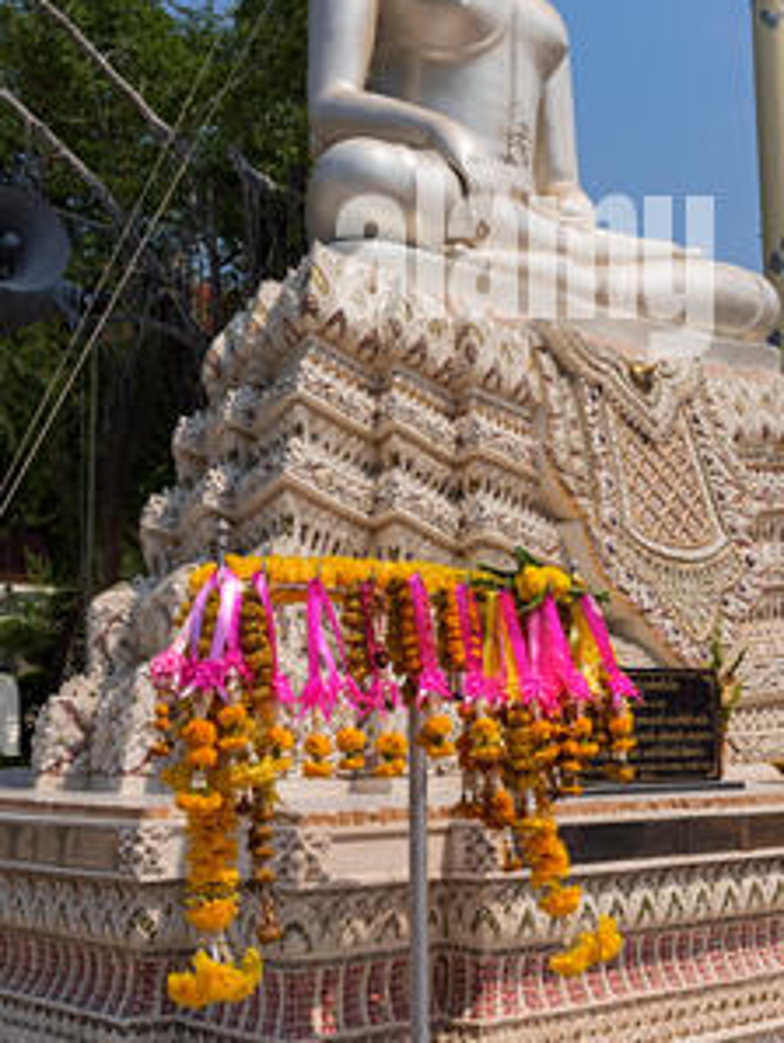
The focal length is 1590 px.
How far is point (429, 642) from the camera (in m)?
3.08
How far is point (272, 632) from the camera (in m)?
2.98
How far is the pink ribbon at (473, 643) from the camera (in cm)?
315.0
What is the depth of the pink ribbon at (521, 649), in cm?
321.7
